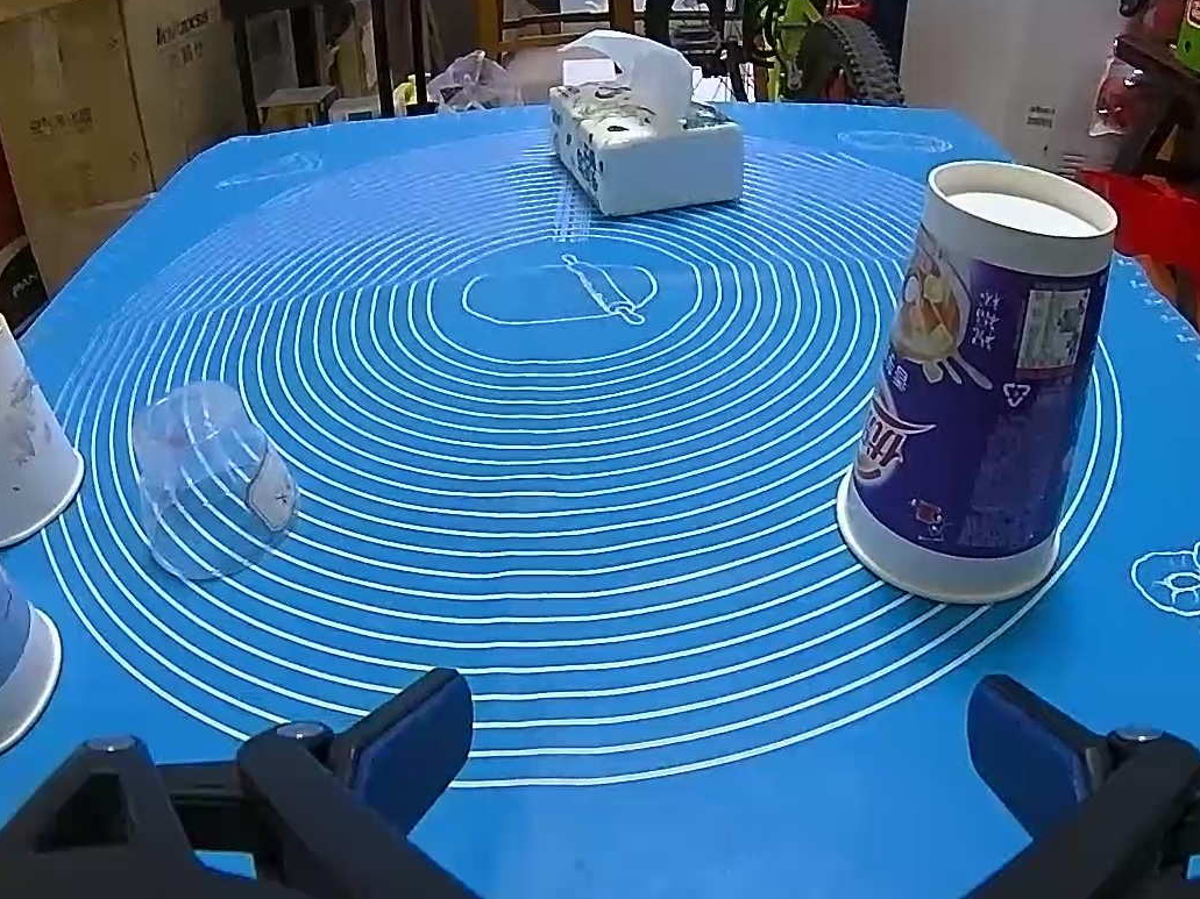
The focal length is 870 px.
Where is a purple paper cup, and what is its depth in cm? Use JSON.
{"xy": [953, 490], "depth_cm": 25.2}
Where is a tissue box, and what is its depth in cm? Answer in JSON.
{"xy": [637, 164], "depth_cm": 47.2}
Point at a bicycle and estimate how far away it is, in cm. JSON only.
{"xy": [766, 13], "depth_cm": 110.0}
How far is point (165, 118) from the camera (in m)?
0.750
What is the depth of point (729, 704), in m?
0.241
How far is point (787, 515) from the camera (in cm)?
30.2
